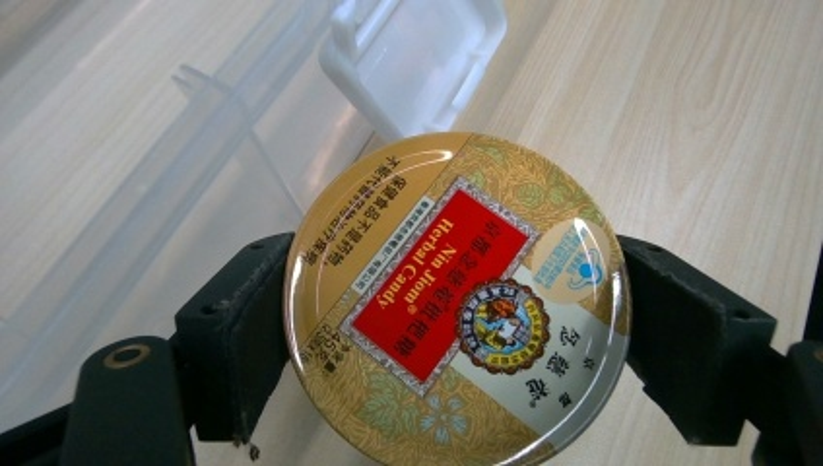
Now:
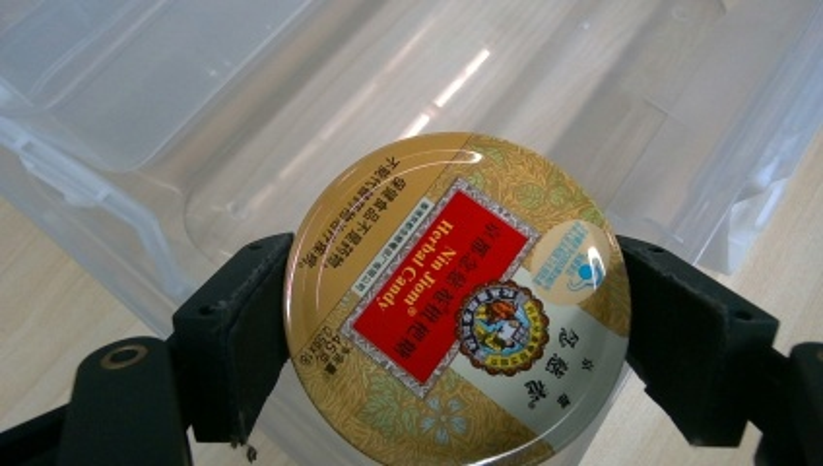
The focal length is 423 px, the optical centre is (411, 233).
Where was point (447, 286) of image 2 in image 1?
moved
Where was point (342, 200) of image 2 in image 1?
moved
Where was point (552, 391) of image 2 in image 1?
moved
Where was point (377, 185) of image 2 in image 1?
moved
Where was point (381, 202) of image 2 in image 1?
moved
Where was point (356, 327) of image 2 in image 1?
moved
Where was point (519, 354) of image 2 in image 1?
moved
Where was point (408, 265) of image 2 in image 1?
moved
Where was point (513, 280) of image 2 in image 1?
moved
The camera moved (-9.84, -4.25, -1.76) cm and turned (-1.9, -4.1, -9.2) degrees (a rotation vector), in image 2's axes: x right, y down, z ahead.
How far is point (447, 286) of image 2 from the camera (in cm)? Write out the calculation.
Same point in image 1: it moved, so can't triangulate
Depth by eye ~ 7.9 cm
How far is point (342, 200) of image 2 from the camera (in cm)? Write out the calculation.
Same point in image 1: it moved, so can't triangulate
Depth by eye ~ 8.2 cm
